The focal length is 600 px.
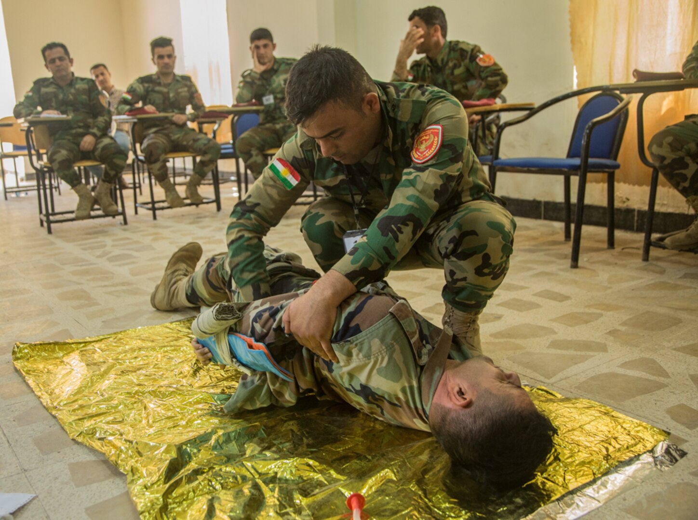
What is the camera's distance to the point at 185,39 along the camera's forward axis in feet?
27.2

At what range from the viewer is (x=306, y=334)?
1178mm

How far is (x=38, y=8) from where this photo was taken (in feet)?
29.2

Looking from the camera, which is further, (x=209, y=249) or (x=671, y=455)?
(x=209, y=249)

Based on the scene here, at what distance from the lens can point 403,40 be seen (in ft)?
11.6

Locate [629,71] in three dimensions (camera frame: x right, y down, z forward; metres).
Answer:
(1.51, -1.02, 3.26)

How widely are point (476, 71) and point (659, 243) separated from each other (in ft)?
4.84

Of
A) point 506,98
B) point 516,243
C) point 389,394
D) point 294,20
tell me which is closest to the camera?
point 389,394

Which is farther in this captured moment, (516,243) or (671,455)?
(516,243)

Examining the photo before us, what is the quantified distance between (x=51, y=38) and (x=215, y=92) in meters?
3.12

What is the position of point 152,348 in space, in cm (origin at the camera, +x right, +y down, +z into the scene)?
(-61, 27, 187)

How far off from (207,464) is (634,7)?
318 centimetres

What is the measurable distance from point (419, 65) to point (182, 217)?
2302 millimetres

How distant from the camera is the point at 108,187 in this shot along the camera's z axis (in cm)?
479

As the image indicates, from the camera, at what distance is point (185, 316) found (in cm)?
226

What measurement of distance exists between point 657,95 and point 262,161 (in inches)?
108

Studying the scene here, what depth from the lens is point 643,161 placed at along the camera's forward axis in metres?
2.74

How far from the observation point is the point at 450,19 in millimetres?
4379

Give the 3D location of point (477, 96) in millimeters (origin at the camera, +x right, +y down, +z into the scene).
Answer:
(731, -928, 3422)

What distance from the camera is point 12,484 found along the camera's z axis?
3.97ft

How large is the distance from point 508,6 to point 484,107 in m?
1.28

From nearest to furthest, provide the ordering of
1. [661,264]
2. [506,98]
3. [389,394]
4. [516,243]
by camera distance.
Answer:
[389,394], [661,264], [516,243], [506,98]

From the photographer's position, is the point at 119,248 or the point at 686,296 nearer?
the point at 686,296
